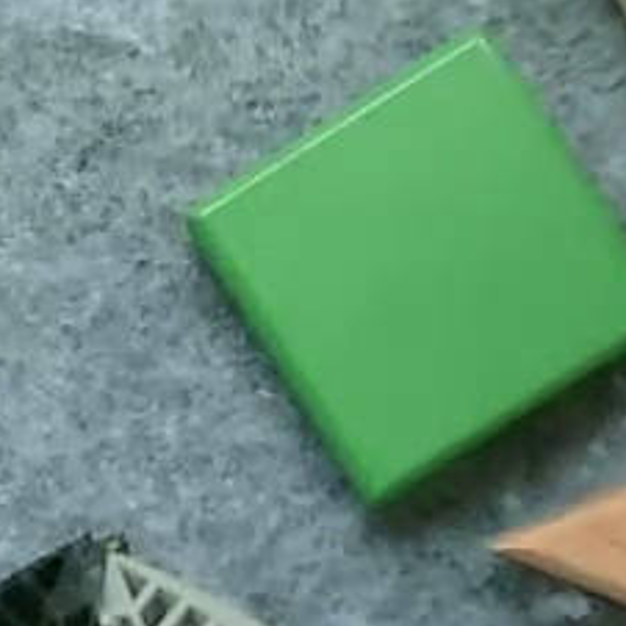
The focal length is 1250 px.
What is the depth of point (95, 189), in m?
0.135
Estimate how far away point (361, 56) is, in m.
0.133
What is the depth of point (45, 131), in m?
0.136
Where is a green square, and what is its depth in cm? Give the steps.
Position in the image: (427, 267)
Edge pixels: (277, 365), (580, 169)
Size in pixels = sqrt((580 - 277)**2 + (365 - 169)**2) = 361 px
Real size ~ 3.5 cm
Depth = focal length * real size / size in pixels = 1250 * 3.5 / 361 = 12.1 cm
